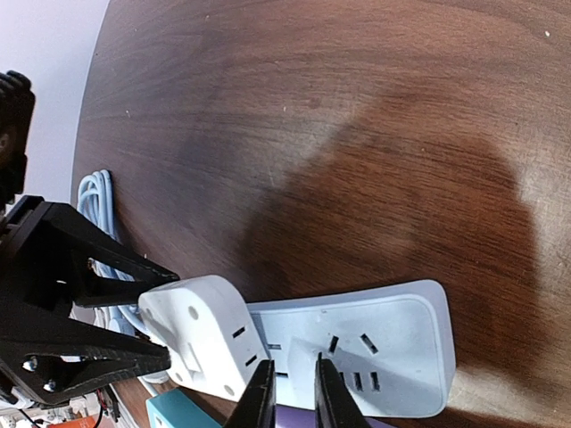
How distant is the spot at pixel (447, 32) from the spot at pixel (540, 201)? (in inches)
2.8 in
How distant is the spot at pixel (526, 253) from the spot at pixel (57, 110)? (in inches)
25.4 in
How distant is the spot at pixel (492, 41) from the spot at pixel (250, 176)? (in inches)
5.1 in
